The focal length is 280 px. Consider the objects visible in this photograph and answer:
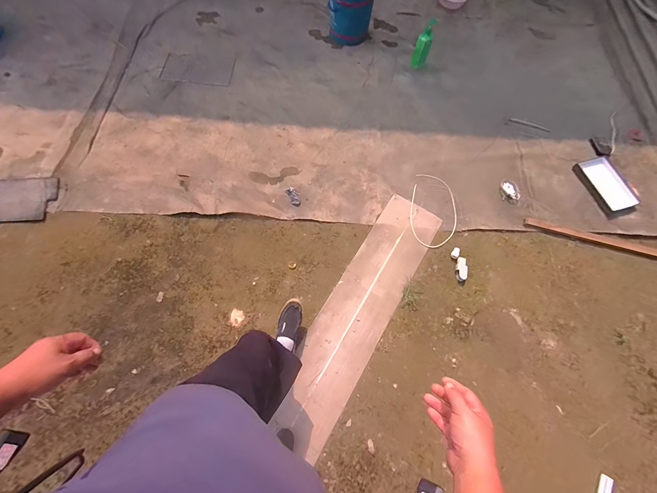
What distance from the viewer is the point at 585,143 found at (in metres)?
1.585

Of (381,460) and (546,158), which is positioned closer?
(381,460)

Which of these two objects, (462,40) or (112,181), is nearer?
(112,181)

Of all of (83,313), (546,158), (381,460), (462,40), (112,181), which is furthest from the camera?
(462,40)

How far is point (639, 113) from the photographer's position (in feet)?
5.631

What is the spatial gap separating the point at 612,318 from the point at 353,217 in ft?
4.158

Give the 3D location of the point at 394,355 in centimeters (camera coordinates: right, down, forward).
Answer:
(28.9, 47.4, 122.3)

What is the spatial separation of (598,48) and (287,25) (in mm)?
2068

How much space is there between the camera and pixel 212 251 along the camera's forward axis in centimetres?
135.0

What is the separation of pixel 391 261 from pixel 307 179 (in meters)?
0.611

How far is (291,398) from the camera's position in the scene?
3.716 ft

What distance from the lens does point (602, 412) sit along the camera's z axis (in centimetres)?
113.7

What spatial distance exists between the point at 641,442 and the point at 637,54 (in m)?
2.275

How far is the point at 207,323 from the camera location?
1238mm

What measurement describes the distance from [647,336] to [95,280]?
98.07 inches

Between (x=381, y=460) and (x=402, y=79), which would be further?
(x=402, y=79)

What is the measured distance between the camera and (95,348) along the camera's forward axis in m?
0.474

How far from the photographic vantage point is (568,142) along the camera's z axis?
1.602 metres

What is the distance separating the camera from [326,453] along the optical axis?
107.6 centimetres

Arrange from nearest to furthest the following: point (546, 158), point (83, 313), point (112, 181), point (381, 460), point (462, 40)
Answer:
1. point (381, 460)
2. point (83, 313)
3. point (112, 181)
4. point (546, 158)
5. point (462, 40)

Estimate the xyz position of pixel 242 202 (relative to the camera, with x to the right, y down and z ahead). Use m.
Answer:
(-0.441, -0.223, 1.438)

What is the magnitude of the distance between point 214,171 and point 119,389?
1.055m

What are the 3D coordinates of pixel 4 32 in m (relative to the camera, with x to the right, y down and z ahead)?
(-1.921, -1.264, 1.665)
